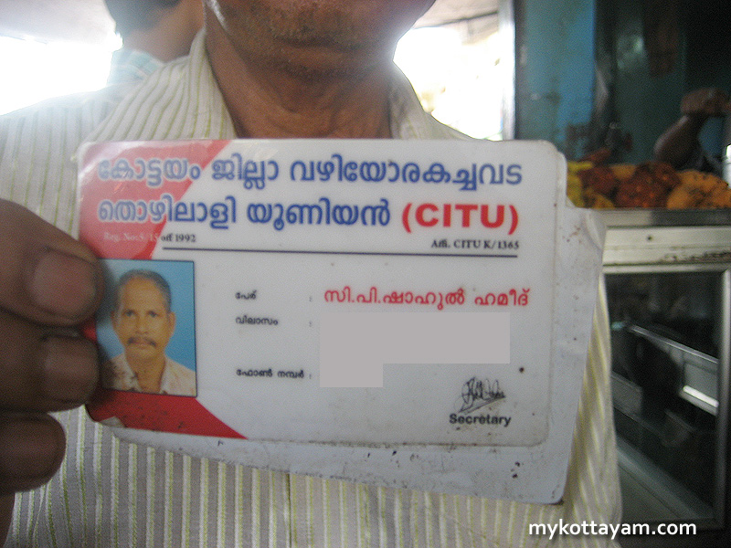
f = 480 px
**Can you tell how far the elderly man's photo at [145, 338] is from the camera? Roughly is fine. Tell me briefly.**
Around 9 centimetres.

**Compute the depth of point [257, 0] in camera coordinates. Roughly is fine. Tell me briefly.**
Maybe 11 centimetres.

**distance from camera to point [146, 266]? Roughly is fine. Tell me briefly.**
Looks like 9 centimetres.

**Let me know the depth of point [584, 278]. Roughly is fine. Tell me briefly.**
About 9 centimetres from the camera.

